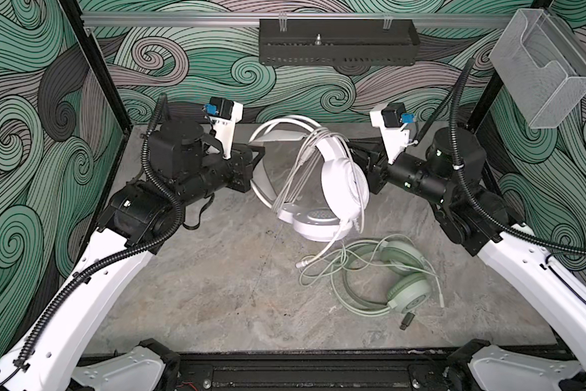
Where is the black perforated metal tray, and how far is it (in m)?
(344, 44), 0.977 m
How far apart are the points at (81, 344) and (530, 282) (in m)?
0.539
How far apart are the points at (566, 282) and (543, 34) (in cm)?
71.8
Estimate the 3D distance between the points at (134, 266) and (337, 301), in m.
0.565
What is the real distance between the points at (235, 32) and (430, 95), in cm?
66.5
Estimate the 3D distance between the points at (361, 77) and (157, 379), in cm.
95.0
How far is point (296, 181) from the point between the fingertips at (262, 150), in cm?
11.0
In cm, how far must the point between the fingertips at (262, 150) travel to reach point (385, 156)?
21.8
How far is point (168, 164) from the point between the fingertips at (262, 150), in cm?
23.0
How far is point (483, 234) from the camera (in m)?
0.482
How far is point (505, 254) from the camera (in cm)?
47.0
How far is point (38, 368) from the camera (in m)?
0.372
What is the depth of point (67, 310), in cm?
39.8
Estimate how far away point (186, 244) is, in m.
0.964
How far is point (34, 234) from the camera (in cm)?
83.4
